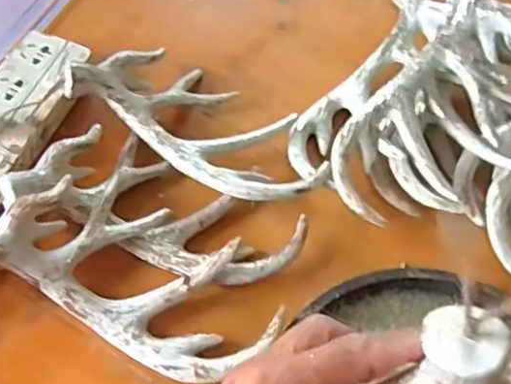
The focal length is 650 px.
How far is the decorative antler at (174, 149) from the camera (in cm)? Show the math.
Edges: (73, 65), (320, 185)
Physical size ≈ 23.2 cm
Size in the image = √((320 - 73)² + (185 - 65)²) = 275 px
Distance from the camera = focal length · physical size / size in the image = 650 · 23.2 / 275 = 54.8 cm
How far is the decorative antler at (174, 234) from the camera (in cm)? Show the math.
Edges: (38, 158), (292, 261)
Physical size ≈ 21.4 cm
Size in the image = √((292 - 38)² + (261 - 158)²) = 274 px
Distance from the camera = focal length · physical size / size in the image = 650 · 21.4 / 274 = 50.8 cm
